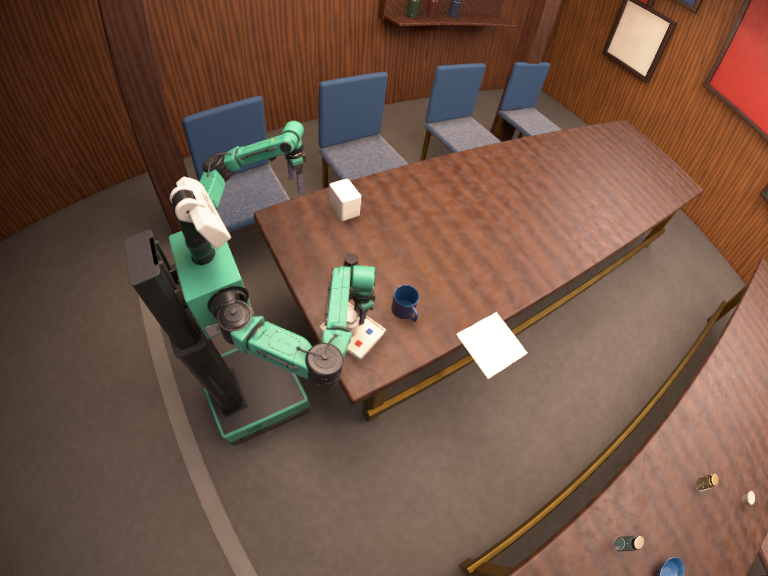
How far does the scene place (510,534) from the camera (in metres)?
1.421

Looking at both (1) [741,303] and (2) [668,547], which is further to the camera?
(1) [741,303]

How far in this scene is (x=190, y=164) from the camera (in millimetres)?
2861

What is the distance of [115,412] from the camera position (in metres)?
1.702

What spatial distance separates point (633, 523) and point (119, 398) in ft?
8.183

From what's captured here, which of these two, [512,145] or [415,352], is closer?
[415,352]

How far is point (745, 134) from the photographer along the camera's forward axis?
2369 millimetres

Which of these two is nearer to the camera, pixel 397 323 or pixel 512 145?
pixel 397 323

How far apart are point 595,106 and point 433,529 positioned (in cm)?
468.1

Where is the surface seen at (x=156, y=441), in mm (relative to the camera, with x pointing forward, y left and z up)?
(1664, 1183, -798)

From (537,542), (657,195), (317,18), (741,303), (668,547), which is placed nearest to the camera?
(668,547)

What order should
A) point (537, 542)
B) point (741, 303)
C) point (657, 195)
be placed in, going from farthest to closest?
point (657, 195)
point (741, 303)
point (537, 542)

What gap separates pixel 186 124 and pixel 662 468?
106.20 inches

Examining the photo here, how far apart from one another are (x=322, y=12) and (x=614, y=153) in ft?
8.144

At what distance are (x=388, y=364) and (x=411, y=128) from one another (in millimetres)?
2771

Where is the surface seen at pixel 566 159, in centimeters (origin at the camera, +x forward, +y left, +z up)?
(216.2, -115.0, 81.0)

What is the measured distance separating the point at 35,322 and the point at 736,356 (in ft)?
14.185

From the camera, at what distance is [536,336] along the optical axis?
227.8 centimetres

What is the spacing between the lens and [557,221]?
5.916ft

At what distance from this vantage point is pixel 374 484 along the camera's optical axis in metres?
1.707

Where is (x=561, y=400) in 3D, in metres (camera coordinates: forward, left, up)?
(2.045, -1.042, -0.661)

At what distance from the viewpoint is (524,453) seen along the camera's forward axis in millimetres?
1853

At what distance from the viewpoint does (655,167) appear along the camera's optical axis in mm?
2360
